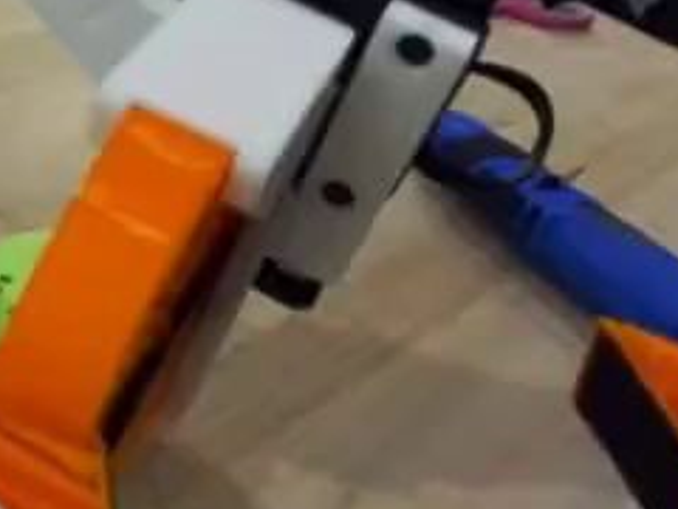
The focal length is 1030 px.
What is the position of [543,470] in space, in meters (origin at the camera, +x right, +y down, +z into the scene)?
(0.082, 0.090, 0.451)

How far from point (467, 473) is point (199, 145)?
0.996ft

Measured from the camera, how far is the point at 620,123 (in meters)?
0.800

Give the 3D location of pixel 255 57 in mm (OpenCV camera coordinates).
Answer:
(-15, -34, 184)

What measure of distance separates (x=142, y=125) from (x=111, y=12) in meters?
0.119

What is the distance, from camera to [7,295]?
1.280ft

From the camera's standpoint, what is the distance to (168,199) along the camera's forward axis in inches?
5.60

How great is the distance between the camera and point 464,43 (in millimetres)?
207

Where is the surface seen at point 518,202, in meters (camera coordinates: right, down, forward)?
(0.091, -0.027, 0.580)

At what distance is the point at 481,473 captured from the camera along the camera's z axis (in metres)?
0.435

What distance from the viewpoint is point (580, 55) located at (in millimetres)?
896

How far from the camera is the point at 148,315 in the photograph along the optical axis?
5.39 inches

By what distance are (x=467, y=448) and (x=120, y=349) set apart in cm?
33.1

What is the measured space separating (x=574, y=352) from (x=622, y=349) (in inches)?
14.84

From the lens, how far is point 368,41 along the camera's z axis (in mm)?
209

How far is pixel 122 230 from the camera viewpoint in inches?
5.44

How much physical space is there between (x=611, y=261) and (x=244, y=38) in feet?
1.272
